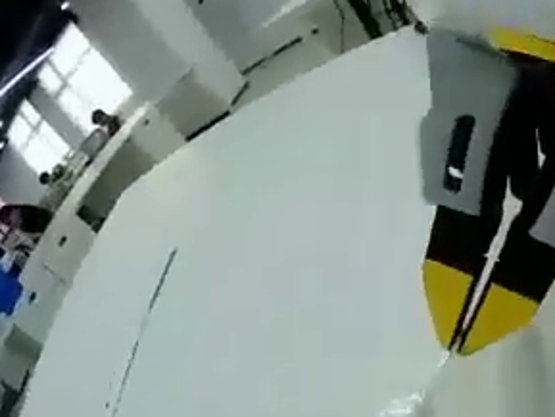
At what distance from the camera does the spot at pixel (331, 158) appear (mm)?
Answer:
514 mm
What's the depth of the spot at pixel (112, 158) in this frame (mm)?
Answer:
3031 mm
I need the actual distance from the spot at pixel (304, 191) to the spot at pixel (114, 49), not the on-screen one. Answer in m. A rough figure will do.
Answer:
5.00 m
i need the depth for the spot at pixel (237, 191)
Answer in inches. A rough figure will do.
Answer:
25 in
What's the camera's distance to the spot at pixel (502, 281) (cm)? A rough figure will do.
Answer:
13 cm
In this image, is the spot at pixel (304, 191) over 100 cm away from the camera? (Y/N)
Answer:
N
